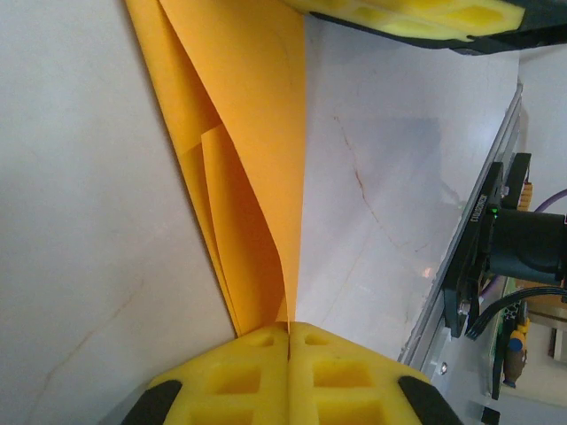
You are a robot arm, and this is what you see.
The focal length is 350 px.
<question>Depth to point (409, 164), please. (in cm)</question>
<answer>I'd say 16.8 cm.</answer>
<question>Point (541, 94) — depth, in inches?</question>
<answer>Point (541, 94) sits about 19.9 in away.</answer>
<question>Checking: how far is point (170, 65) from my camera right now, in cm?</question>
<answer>Point (170, 65) sits about 6.0 cm away.</answer>
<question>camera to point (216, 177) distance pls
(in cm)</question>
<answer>Maybe 7.0 cm.</answer>
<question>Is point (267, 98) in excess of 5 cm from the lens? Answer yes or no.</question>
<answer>Yes.</answer>
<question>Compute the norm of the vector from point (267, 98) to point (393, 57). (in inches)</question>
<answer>That's roughly 3.3 in.</answer>
